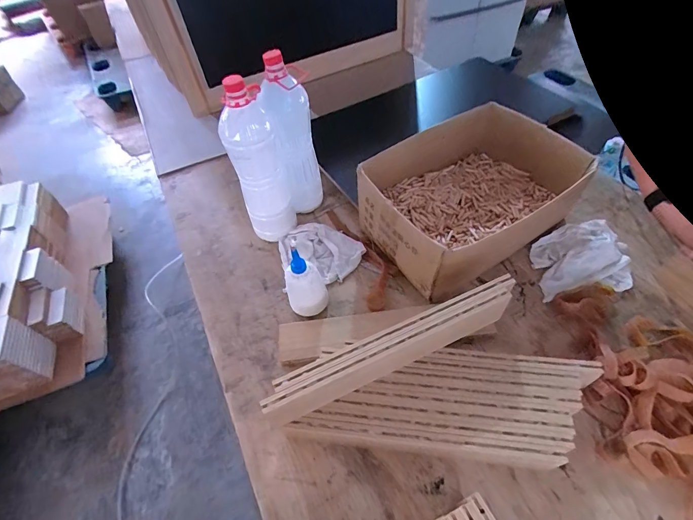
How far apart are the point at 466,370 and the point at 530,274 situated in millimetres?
265

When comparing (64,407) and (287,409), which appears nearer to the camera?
(287,409)

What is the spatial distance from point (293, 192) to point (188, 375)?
1.039 m

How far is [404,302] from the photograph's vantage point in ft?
2.136

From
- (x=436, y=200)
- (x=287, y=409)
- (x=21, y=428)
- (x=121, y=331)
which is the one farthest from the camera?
(x=121, y=331)

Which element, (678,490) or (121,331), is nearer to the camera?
(678,490)

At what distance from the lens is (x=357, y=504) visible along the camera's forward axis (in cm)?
46.2

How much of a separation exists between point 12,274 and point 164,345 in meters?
0.573

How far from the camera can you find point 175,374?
1.393 meters

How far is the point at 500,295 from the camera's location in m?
0.488

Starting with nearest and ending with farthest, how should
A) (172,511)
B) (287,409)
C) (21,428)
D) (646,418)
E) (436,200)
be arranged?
(287,409)
(646,418)
(436,200)
(172,511)
(21,428)

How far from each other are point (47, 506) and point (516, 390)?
1479 millimetres

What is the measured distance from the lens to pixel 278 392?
425mm

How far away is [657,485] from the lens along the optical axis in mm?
450

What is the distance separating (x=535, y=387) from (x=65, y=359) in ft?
4.998

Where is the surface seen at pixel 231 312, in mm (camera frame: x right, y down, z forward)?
(-203, 92, 642)

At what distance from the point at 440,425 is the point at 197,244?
57.5cm

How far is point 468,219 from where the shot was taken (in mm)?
689

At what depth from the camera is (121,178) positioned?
7.669 feet

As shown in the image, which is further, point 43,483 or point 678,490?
point 43,483

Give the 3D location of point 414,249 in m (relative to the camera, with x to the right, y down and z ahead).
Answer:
(0.108, -0.017, 0.578)

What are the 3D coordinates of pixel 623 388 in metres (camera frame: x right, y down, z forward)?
(0.379, 0.176, 0.498)

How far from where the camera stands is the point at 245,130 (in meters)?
0.586
